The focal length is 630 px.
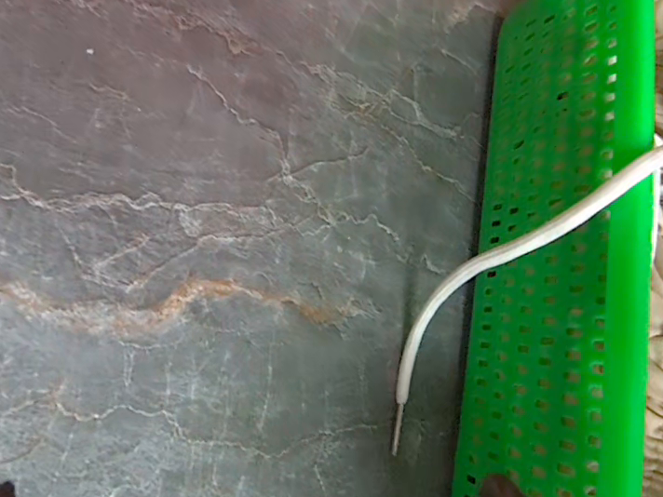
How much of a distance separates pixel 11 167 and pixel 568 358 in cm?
20.2

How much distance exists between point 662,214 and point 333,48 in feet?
0.46

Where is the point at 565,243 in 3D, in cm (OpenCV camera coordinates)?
(8.5, -0.4, 25.0)

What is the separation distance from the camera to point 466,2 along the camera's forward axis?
12.91 inches

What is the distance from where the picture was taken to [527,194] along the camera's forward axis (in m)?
0.28

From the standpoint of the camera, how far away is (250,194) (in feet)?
0.82

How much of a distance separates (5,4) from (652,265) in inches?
9.08

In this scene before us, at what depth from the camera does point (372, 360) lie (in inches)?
11.10

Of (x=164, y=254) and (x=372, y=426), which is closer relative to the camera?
(x=164, y=254)

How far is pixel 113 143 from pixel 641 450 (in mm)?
192

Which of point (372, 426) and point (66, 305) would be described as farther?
point (372, 426)

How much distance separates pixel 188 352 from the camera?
23.2cm

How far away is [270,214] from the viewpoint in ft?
0.83

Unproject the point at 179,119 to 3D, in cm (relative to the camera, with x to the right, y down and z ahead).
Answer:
(-5.9, -4.6, 23.1)

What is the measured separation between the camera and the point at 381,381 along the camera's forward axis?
0.28 meters

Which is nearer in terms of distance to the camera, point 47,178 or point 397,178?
point 47,178

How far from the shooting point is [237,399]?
24.4 centimetres
